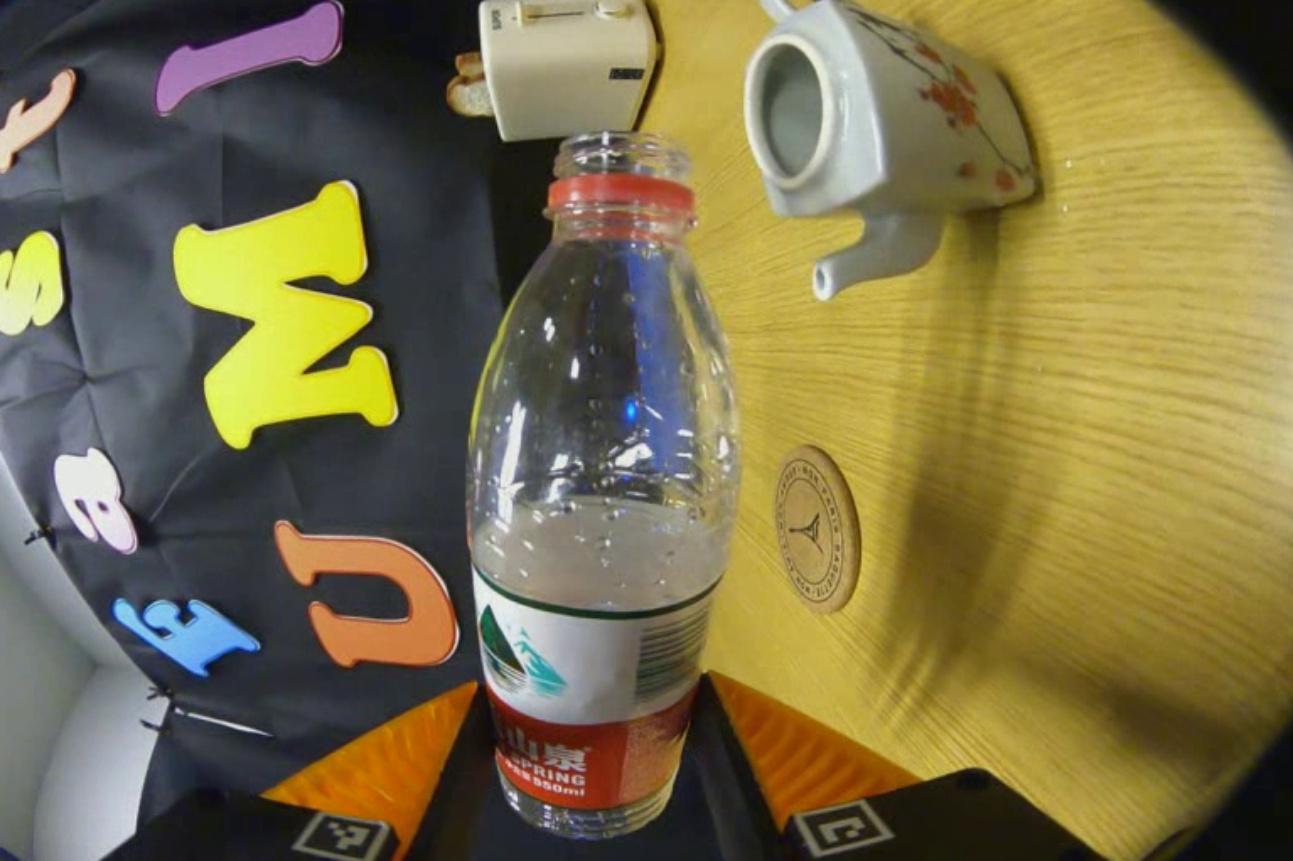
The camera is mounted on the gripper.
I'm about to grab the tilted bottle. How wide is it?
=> 5.3 cm
